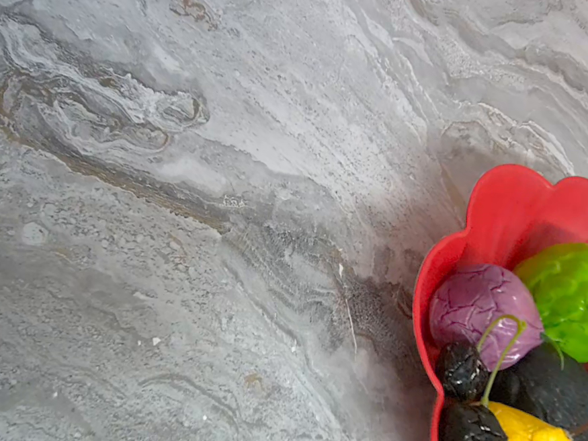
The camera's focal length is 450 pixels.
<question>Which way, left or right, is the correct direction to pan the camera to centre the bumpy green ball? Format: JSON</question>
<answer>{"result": "right"}</answer>
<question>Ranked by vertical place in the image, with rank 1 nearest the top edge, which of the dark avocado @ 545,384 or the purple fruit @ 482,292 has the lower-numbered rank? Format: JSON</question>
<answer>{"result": "the purple fruit"}</answer>
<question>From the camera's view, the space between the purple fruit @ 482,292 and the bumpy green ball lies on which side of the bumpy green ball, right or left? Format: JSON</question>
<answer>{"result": "left"}</answer>
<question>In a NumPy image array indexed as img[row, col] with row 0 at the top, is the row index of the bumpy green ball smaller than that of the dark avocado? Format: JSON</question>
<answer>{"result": "yes"}</answer>
